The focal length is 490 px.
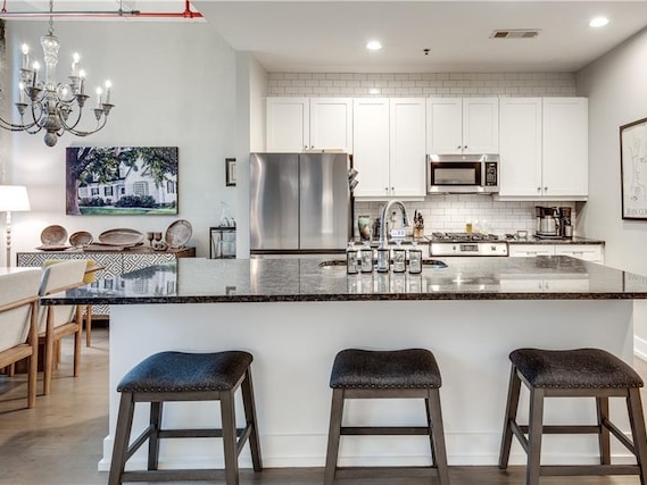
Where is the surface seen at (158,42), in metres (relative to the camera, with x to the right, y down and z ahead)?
(-1.88, -2.28, 5.58)

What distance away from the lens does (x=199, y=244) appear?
18.6ft

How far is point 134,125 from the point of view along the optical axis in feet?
18.4

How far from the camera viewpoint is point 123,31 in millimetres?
5574

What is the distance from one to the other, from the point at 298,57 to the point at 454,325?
3.43 m

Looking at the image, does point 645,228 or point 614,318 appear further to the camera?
point 645,228

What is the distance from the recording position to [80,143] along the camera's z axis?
563 cm

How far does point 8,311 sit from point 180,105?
334 cm

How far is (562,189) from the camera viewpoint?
5.02m

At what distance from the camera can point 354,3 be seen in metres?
3.46

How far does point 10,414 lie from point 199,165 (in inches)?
130

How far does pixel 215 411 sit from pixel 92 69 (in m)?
4.81

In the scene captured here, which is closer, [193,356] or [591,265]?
[193,356]

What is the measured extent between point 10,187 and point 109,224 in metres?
1.02

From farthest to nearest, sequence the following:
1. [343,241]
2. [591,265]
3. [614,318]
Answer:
[343,241] > [591,265] > [614,318]

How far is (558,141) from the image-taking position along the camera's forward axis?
5.01 meters

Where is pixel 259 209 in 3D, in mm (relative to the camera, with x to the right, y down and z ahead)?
(-581, -301, 4442)

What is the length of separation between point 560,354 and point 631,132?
9.94 feet

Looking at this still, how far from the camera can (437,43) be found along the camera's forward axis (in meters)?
4.32

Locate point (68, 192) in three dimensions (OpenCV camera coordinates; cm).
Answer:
(-293, -58, 564)

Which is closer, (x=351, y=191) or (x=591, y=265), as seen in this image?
(x=591, y=265)

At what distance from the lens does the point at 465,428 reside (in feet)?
7.51

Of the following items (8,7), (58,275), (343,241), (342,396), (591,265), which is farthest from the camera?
(8,7)
